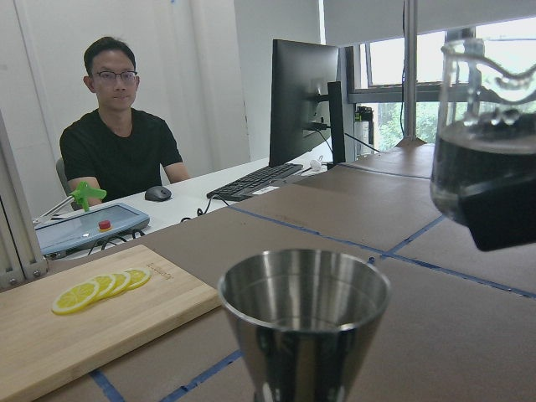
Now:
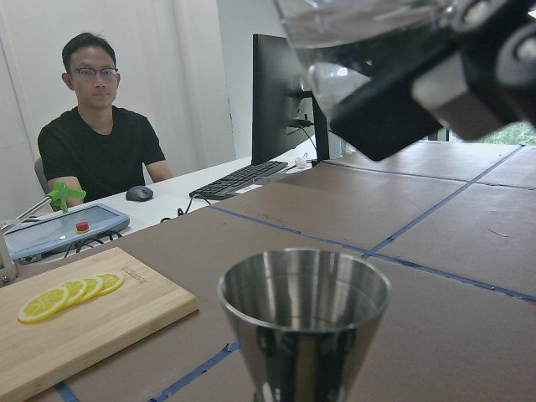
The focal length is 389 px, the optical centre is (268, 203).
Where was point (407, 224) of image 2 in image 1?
[424, 227]
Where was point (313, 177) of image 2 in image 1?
[329, 179]
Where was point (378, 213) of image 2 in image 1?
[395, 215]
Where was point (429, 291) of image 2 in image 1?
[446, 291]
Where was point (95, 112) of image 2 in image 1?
[114, 114]
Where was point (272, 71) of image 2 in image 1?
[290, 75]
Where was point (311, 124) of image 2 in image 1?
[328, 127]
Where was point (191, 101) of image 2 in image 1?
[207, 104]
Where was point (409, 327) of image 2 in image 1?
[427, 324]
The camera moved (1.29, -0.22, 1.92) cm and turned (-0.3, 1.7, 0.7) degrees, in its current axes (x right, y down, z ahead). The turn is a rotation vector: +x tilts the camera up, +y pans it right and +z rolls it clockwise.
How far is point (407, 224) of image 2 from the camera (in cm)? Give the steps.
Same point in image 1: (424, 227)
Lens distortion: small
With the camera's turn undone = (424, 227) rotated by (0.3, -1.7, -0.7) degrees = (411, 223)
Shift in x = 411 - 407 = 4 px, too small to triangulate
Estimated depth: about 64.6 cm
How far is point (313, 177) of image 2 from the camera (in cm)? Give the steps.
Same point in image 1: (329, 179)
Lens distortion: small
With the camera's turn undone = (329, 179) rotated by (0.3, -1.7, -0.7) degrees = (317, 176)
Shift in x = 317 - 313 = 4 px, too small to triangulate
Estimated depth: about 98.7 cm
